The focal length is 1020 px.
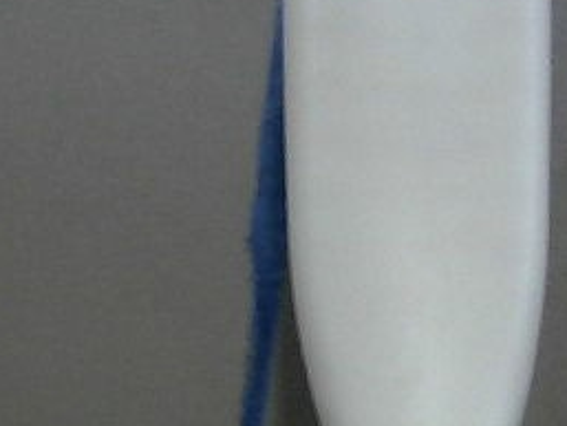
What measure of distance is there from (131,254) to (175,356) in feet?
0.087

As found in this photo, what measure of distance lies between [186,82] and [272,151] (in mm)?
27

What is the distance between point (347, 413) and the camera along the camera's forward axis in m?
0.172

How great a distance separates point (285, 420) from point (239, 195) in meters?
0.054

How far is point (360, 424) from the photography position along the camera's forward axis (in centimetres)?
17.1

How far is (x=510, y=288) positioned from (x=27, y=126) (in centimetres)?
13.3

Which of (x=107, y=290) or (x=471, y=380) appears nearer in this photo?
(x=471, y=380)

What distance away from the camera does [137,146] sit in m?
0.249

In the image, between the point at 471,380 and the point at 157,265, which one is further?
the point at 157,265

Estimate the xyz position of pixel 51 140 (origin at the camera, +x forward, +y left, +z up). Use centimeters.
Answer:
(25.4, 5.6, 1.7)

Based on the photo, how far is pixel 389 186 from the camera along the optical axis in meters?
0.178

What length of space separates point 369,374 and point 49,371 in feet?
0.340

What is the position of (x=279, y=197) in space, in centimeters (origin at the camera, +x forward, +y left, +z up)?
(23.9, 0.1, 0.3)

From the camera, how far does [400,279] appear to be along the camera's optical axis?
174 millimetres

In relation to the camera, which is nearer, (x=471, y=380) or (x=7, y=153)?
(x=471, y=380)

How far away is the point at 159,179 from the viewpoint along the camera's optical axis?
0.247 meters

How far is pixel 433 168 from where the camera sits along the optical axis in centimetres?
17.9

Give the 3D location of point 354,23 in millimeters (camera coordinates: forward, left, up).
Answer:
(186, -13, 34)

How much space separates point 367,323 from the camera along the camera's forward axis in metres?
0.174

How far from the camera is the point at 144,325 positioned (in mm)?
243
